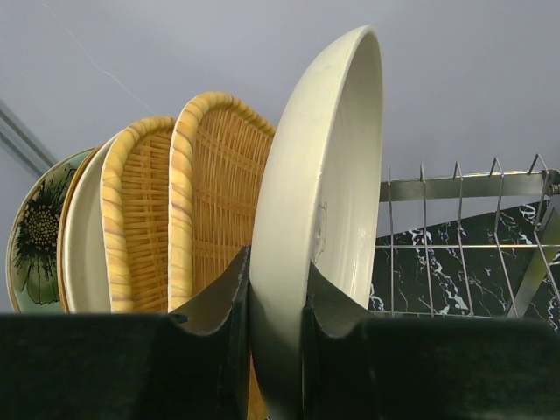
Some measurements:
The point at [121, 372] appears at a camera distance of 3.1 centimetres.
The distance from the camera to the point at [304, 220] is 9.0 centimetres.
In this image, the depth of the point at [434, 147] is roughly 56.9 centimetres.
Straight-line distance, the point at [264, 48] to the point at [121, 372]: 46.2 centimetres.
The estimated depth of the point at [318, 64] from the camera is 11.8 centimetres.
